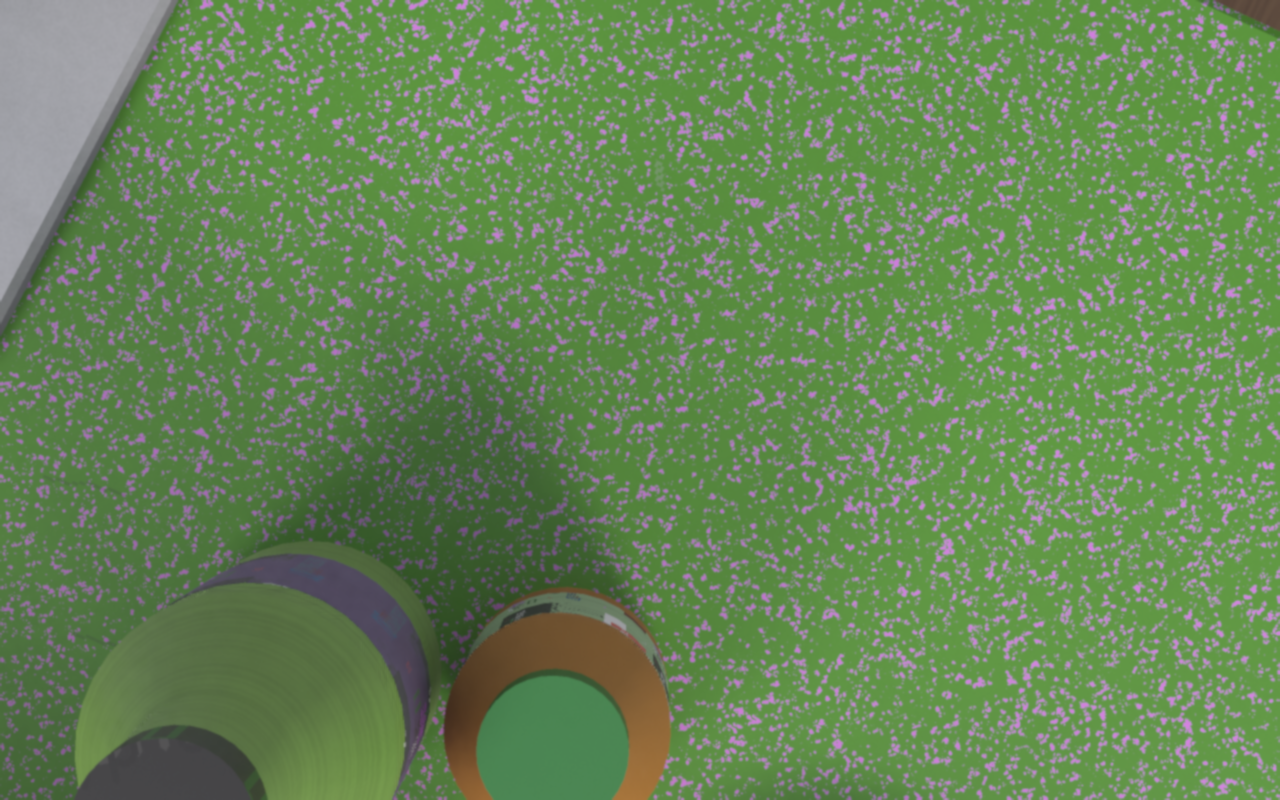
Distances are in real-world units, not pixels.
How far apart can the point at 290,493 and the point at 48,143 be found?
9.6 centimetres

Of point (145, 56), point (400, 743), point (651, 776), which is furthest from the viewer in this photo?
point (145, 56)

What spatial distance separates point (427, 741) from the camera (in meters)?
0.748

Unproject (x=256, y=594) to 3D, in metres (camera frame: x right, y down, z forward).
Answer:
(-0.071, 0.036, 0.609)

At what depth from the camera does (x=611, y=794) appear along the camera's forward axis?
0.642 meters

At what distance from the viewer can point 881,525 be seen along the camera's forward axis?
2.450ft

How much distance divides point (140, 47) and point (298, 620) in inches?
7.19

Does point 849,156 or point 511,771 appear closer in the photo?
point 511,771

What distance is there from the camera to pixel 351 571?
2.295 feet

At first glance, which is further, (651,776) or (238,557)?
(238,557)

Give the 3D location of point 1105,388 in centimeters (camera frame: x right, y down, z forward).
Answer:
(10.6, -0.3, 74.6)

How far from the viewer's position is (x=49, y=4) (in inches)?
28.80

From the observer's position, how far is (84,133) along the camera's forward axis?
73.2cm

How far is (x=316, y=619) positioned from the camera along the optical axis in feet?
1.994

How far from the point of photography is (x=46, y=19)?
2.401 ft

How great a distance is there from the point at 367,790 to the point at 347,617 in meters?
0.045

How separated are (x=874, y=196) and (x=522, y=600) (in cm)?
12.2
